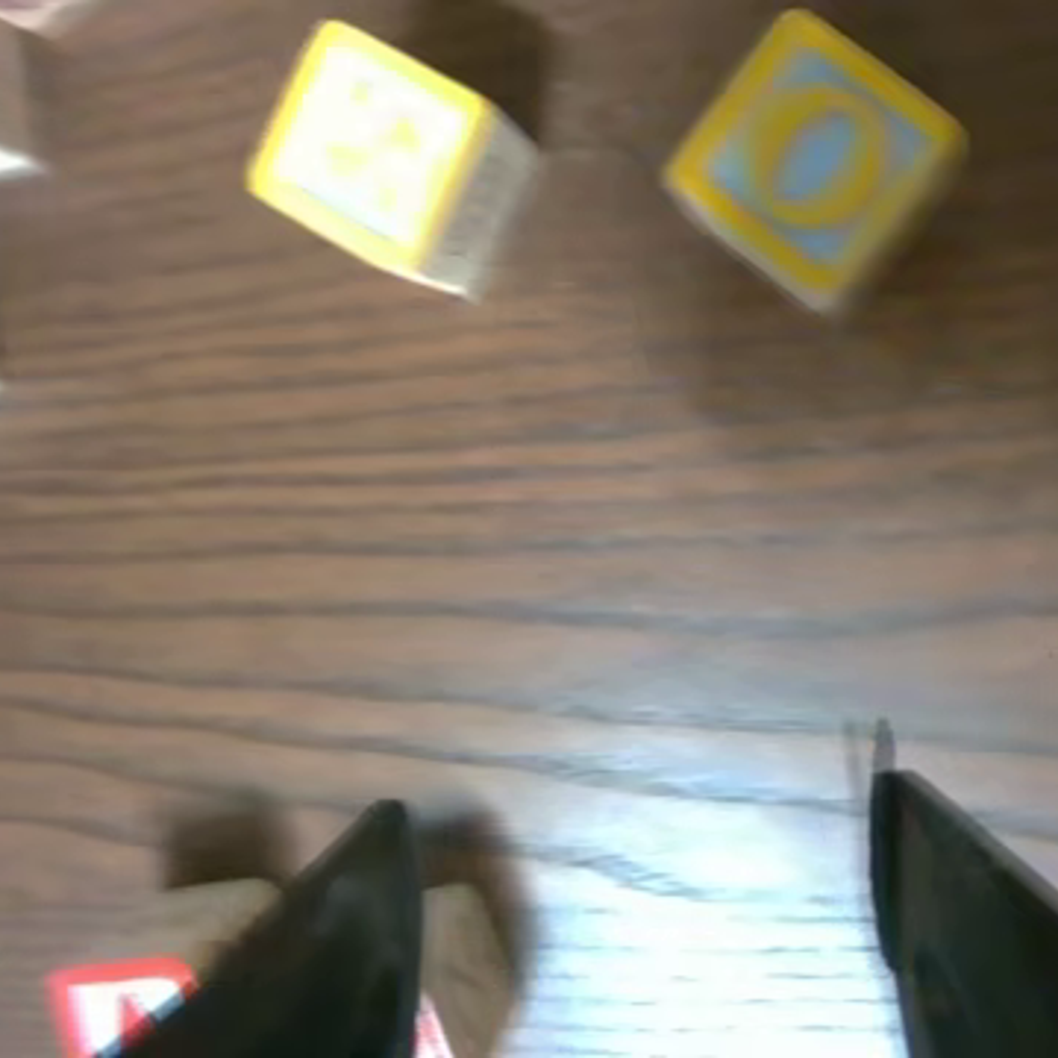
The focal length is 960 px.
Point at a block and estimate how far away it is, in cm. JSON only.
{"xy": [392, 163], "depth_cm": 14.6}
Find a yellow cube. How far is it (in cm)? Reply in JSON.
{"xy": [818, 160], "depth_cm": 13.4}
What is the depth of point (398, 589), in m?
0.187
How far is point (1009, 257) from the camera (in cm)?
15.8
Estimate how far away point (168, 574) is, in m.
0.198
